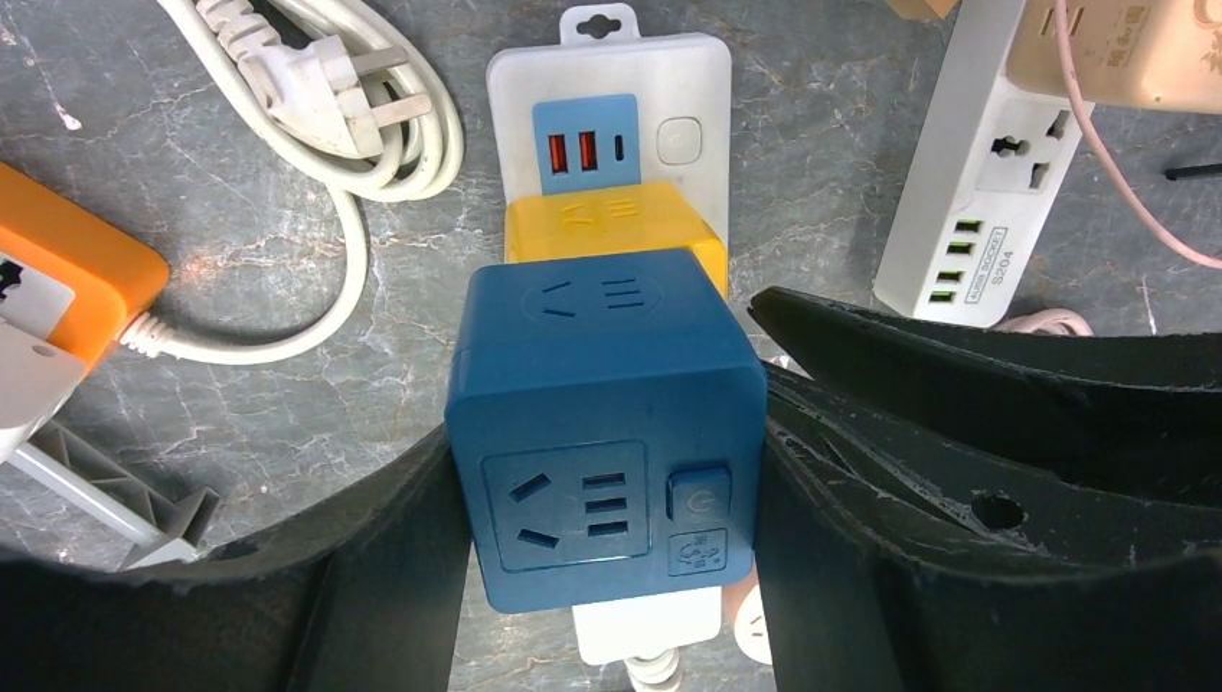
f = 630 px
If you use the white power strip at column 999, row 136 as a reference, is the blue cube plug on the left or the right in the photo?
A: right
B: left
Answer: B
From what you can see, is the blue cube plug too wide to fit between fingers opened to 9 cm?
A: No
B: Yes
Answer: A
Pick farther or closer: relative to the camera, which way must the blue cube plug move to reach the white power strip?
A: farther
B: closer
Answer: A
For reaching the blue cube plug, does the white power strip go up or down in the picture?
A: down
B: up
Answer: A
